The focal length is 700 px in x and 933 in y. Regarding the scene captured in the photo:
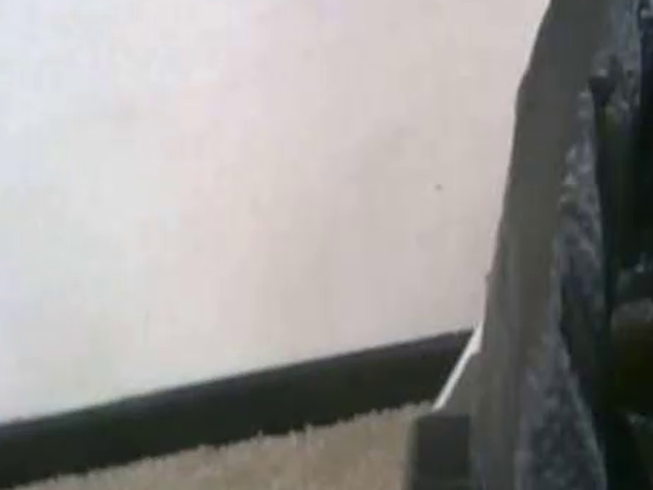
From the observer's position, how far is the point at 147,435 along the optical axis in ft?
1.964

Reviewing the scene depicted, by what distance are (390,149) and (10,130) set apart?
0.230m

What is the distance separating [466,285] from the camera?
0.548 metres

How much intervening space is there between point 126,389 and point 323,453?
0.161 meters

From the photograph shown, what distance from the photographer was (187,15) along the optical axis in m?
0.427

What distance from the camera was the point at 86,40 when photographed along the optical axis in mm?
432

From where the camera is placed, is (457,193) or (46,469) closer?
(457,193)

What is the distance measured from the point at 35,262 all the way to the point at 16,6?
0.143 meters

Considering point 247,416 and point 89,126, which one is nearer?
point 89,126

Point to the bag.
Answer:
[569, 390]

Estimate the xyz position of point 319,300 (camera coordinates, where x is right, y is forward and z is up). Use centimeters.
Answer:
(-0.4, 54.8, -3.3)

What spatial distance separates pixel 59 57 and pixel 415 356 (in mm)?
304

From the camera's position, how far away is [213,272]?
1.728ft

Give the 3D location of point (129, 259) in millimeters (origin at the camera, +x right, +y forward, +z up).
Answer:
(-134, 516, -9)

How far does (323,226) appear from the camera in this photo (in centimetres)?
51.1

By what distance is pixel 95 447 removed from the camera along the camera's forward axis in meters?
0.602

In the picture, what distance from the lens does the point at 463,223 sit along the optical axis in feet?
1.693
